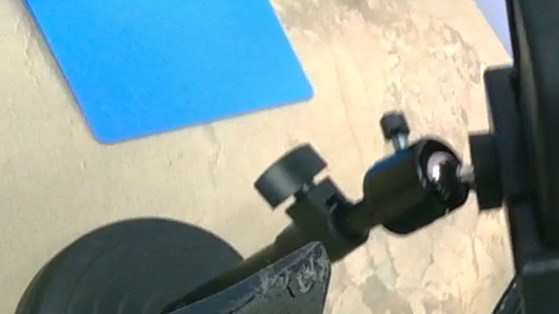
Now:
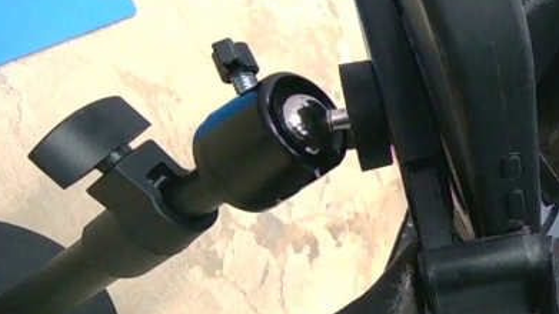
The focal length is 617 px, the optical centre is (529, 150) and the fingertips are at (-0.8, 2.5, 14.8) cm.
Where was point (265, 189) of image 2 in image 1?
[407, 216]
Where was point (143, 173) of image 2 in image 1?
[323, 200]
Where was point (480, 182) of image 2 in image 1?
[551, 201]
